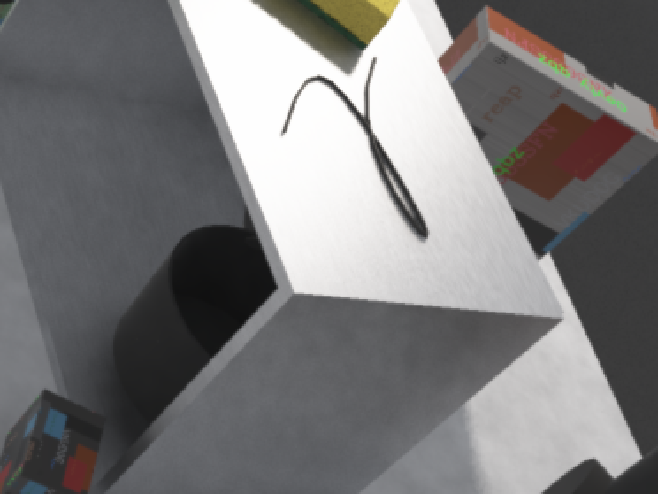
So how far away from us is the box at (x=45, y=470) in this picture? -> approximately 93.3 centimeters
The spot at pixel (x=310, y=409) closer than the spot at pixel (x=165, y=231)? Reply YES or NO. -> YES
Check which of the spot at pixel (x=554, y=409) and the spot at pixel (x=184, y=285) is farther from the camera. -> the spot at pixel (x=554, y=409)
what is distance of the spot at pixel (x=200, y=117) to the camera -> approximately 138.0 centimeters
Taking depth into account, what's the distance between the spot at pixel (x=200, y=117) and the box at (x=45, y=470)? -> approximately 53.1 centimeters
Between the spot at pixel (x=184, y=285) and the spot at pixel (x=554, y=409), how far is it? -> approximately 45.7 centimeters
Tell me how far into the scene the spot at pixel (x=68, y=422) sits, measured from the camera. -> approximately 97.0 centimeters
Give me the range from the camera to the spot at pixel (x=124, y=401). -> approximately 108.8 centimeters
